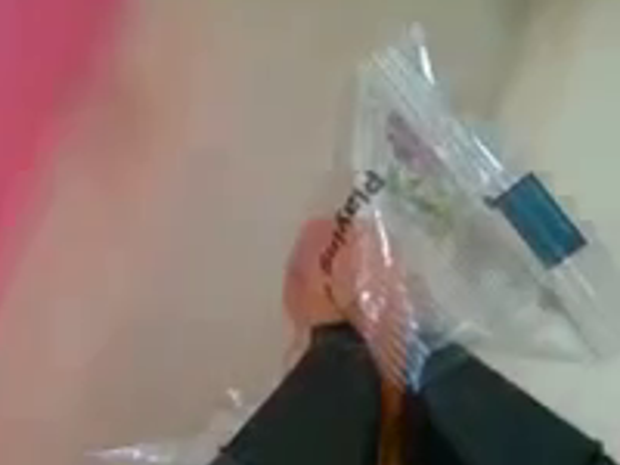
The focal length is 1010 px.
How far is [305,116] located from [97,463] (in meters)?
0.098

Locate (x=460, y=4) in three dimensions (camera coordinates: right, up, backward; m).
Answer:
(0.038, 0.058, -0.254)

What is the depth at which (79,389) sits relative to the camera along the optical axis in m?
0.244

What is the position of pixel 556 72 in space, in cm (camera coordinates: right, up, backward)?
(6.1, 4.0, -24.8)

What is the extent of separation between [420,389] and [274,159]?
0.542 feet

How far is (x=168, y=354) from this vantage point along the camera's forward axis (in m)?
0.244

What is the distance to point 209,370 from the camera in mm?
242

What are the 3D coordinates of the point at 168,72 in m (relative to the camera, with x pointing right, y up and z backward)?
(-0.037, 0.042, -0.259)

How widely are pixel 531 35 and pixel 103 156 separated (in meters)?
0.113

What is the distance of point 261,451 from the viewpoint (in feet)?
0.250

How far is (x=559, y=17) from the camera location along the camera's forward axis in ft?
0.823

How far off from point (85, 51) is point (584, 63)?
0.127 m

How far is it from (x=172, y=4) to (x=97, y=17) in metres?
0.021

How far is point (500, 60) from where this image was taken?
250 millimetres

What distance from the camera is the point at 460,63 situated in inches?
9.89

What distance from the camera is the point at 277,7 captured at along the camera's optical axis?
26.0 cm

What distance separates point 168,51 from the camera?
0.857ft

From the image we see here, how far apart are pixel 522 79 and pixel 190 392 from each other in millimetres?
111
